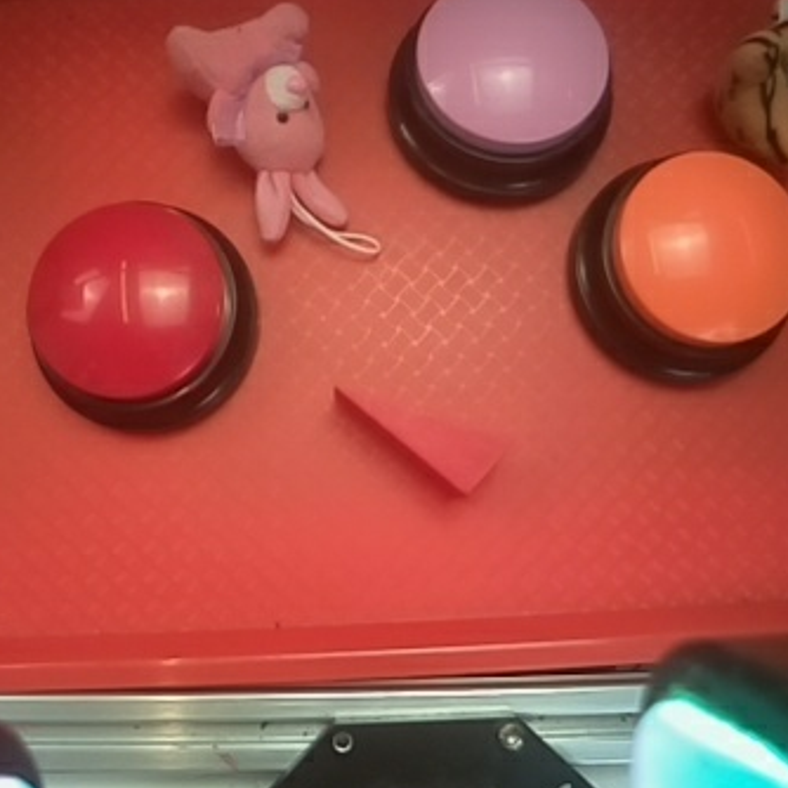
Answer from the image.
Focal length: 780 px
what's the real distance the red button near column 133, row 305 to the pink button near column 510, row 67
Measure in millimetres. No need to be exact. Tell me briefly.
Approximately 161 millimetres.

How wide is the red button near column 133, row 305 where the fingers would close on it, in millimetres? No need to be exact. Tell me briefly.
83 millimetres

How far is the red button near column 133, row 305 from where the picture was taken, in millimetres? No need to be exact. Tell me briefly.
271 millimetres from the camera.

